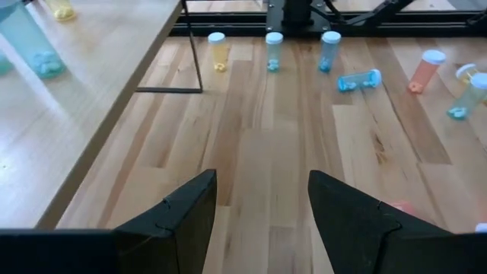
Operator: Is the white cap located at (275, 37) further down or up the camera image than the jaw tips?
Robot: Up
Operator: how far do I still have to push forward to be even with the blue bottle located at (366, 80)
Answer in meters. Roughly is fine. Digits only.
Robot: 0.30
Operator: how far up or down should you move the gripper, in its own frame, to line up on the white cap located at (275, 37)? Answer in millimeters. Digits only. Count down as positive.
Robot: -74
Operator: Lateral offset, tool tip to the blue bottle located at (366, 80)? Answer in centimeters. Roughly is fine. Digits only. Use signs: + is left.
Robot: -18
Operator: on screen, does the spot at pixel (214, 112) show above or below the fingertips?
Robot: Above
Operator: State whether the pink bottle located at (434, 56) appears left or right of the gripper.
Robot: right
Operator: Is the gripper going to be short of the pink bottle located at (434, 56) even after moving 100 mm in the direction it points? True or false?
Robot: True
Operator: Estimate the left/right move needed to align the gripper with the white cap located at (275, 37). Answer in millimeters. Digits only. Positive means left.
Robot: -36
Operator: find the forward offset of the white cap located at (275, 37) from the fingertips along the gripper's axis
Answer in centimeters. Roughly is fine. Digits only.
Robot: 33
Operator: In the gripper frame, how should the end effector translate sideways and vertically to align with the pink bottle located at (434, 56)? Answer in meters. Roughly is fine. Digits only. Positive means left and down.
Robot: [-0.25, -0.05]
